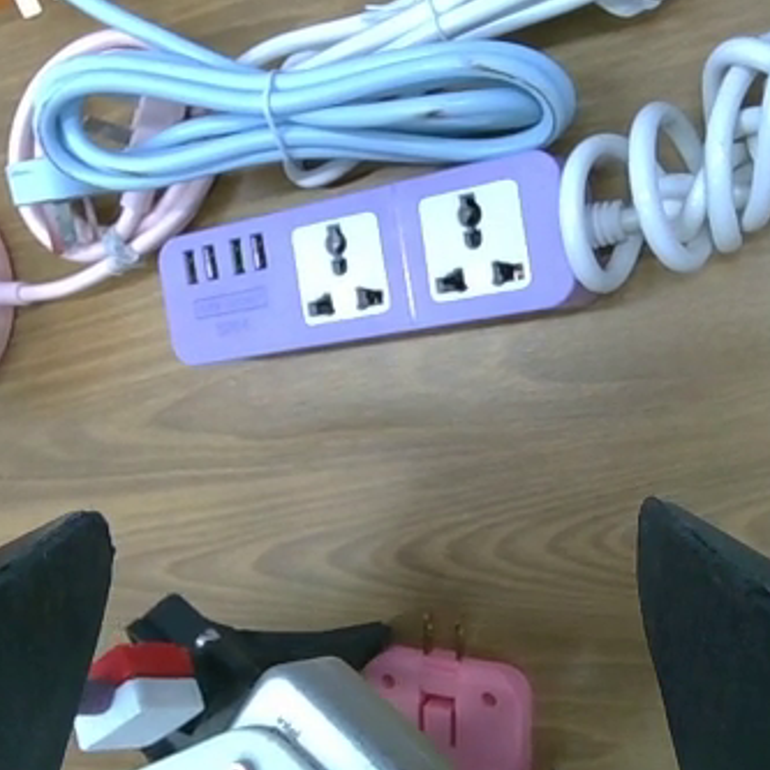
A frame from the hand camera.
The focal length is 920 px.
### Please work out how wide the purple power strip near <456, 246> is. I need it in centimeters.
Around 4.8 centimeters.

